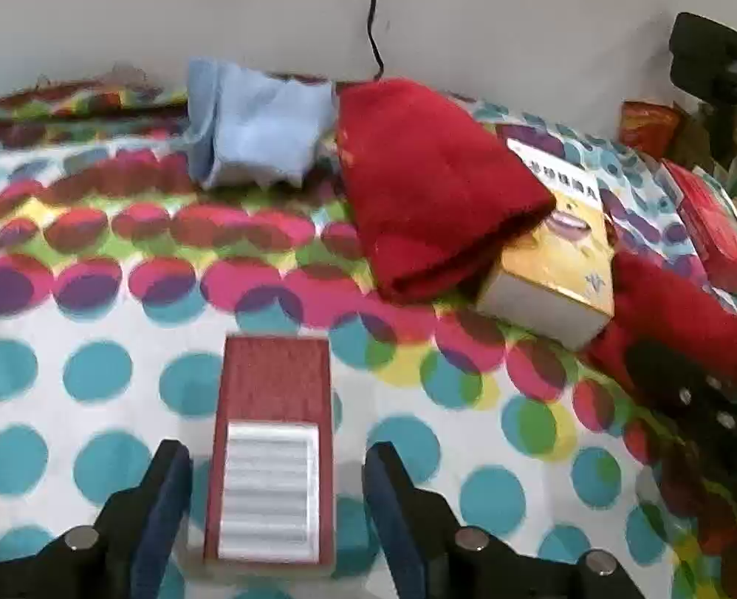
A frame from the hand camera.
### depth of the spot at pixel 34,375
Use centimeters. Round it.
12cm

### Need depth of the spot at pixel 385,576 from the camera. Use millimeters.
110mm

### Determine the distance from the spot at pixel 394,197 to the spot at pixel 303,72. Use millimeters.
173mm

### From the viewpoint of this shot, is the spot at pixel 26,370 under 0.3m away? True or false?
True

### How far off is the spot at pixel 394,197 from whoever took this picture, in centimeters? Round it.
17cm

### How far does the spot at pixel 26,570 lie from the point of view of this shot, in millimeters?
50mm

